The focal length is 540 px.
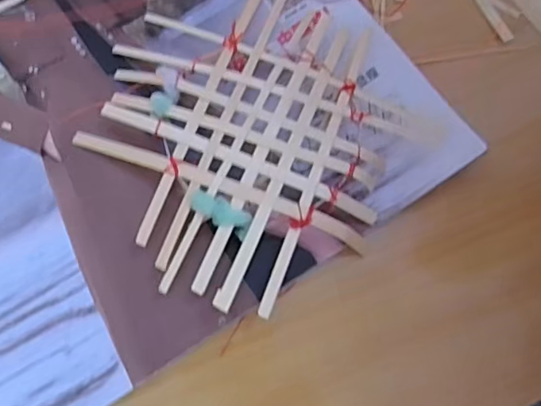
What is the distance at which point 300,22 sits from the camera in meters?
0.307

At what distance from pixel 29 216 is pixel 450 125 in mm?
225

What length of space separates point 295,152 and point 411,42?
11.3 centimetres

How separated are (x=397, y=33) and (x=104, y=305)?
0.740ft

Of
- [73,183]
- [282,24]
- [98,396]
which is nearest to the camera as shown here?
[98,396]

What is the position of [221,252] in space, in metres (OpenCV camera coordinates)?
(-0.025, 0.024, 0.259)

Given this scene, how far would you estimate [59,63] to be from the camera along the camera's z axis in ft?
0.944

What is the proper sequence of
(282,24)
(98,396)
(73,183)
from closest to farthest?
(98,396), (73,183), (282,24)

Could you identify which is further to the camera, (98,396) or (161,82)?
(161,82)

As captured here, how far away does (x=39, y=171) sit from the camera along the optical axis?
0.888ft

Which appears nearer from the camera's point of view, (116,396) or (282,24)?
(116,396)

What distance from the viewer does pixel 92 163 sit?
0.903 feet

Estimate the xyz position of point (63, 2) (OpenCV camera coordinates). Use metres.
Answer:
(-0.118, -0.114, 0.296)

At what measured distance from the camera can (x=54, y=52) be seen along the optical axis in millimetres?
289

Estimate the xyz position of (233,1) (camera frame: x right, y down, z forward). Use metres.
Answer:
(-0.023, -0.115, 0.309)

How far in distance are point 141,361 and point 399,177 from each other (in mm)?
161

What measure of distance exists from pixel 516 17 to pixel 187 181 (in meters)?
0.220

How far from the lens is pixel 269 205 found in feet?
0.864

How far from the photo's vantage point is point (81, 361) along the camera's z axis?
0.249 m

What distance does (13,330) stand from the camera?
247 millimetres

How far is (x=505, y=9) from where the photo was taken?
33.6cm

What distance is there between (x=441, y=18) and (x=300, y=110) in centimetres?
11.8

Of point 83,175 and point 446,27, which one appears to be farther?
point 446,27
